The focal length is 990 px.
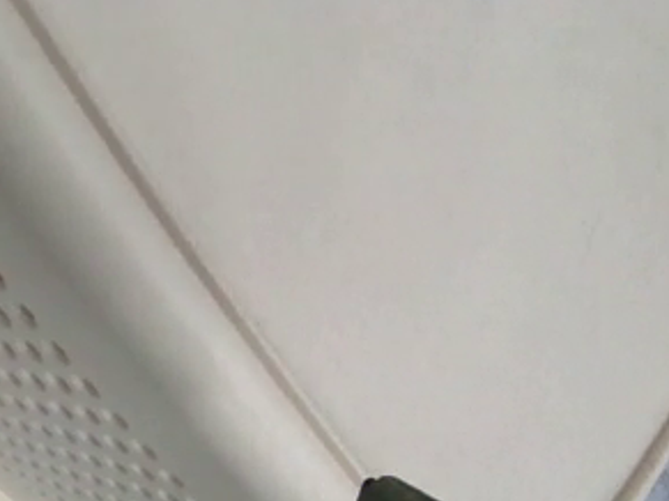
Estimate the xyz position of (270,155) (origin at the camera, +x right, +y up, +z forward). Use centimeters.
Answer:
(-1.2, 1.7, 18.1)

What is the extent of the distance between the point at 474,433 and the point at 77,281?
101mm

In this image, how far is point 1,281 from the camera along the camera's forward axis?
18.1cm

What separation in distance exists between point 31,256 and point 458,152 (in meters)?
0.095

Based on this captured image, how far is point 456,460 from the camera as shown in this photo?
0.219 m

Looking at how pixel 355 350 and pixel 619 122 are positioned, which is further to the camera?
pixel 619 122

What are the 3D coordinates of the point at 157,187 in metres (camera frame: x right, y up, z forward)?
(-0.029, 0.010, 0.162)

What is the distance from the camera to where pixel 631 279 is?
26.7cm

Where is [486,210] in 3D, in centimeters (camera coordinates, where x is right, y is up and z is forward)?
(3.0, 0.8, 22.4)

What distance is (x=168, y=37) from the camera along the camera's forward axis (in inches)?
6.48

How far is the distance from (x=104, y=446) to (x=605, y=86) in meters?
0.144

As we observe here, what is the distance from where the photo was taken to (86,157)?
15.3cm

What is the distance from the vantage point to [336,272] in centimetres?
19.2

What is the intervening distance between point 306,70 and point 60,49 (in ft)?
0.171

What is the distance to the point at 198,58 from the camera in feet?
0.554

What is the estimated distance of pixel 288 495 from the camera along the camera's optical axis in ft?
0.615

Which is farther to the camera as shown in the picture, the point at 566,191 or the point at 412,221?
the point at 566,191

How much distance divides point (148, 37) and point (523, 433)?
0.128 meters

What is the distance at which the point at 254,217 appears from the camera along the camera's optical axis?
178mm

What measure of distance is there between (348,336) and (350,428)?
18 millimetres
